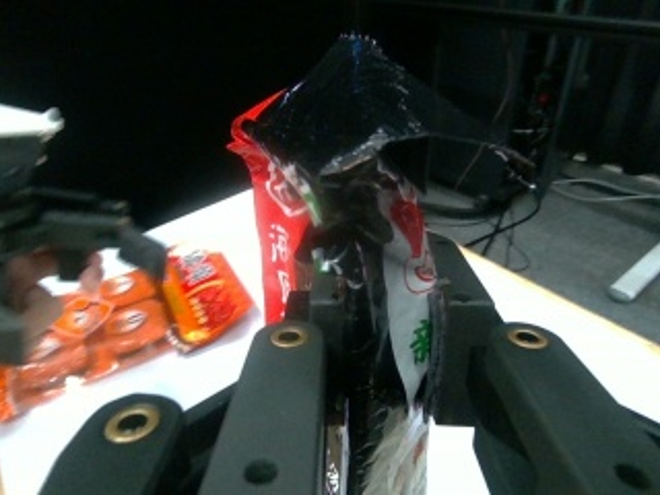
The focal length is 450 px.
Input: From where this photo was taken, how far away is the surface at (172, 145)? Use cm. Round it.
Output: 126 cm.
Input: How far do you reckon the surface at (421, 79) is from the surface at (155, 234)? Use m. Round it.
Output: 1.15 m.
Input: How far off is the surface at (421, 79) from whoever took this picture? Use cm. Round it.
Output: 148 cm.
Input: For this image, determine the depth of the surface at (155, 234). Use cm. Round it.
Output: 64 cm.
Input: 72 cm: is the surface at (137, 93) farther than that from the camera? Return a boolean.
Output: True
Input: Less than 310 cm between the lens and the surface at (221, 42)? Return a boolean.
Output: True
